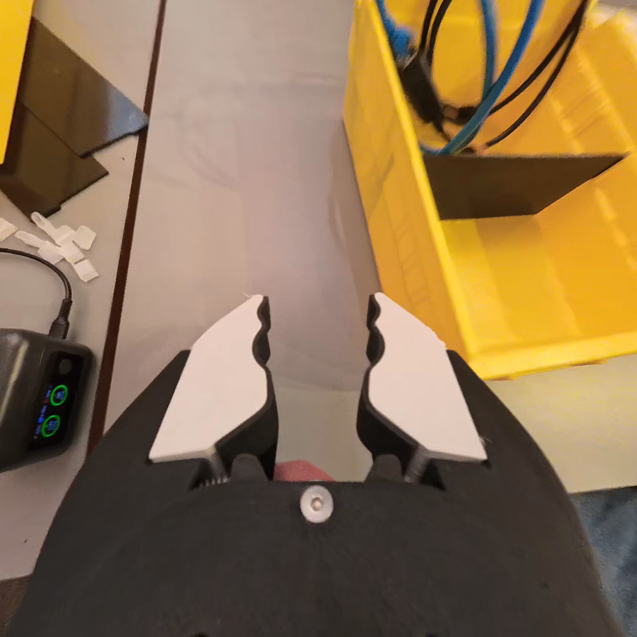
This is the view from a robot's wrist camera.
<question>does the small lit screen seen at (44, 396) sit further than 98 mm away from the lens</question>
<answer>yes</answer>
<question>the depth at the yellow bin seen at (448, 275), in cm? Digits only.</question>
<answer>12.9</answer>
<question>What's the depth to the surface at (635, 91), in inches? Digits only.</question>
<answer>8.0</answer>
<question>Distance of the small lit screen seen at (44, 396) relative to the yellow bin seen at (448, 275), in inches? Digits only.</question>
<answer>9.3</answer>
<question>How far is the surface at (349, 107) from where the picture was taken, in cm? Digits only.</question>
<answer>25.0</answer>
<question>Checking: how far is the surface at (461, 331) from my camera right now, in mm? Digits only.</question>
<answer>123</answer>
